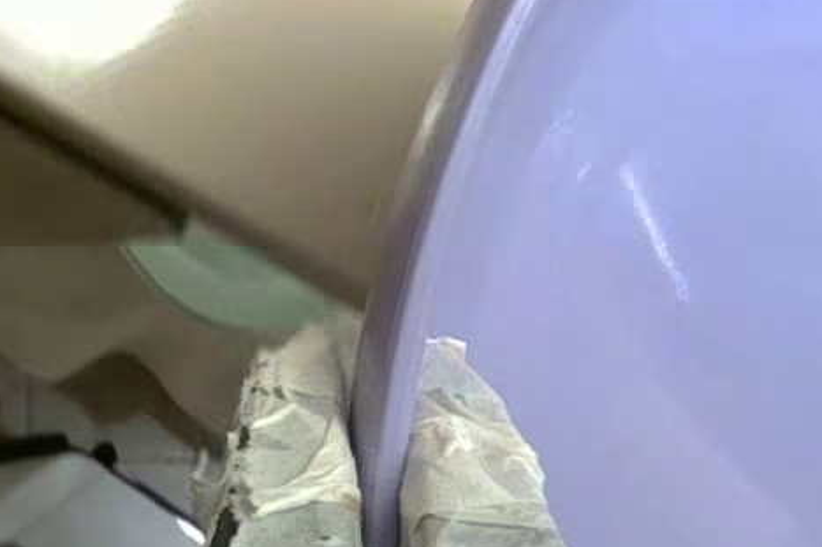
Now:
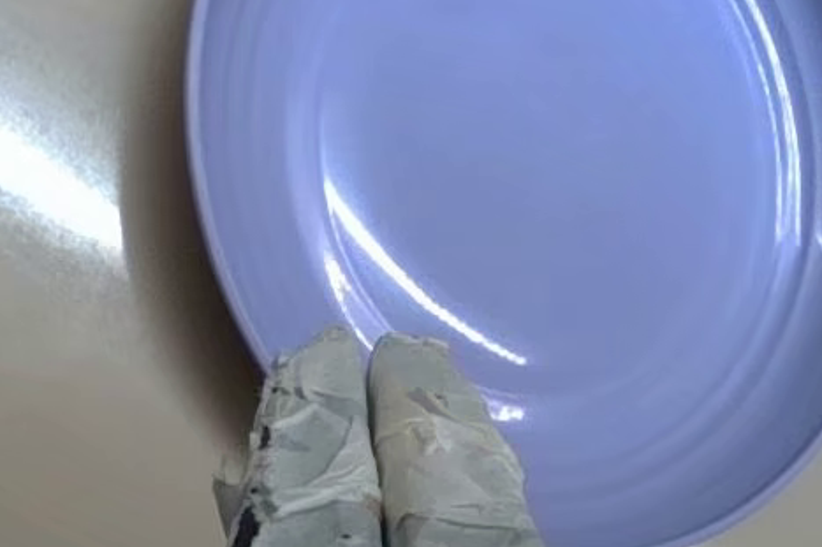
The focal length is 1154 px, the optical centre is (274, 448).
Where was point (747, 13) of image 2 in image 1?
out of view
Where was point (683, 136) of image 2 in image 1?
out of view
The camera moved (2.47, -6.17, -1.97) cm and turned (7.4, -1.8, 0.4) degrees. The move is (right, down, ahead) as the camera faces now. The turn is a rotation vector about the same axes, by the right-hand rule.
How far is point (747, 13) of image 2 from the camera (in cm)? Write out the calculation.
In image 1: out of view, so can't triangulate
Estimated depth ≈ 29.6 cm
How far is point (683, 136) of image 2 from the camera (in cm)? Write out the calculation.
In image 1: out of view, so can't triangulate
Estimated depth ≈ 29.2 cm
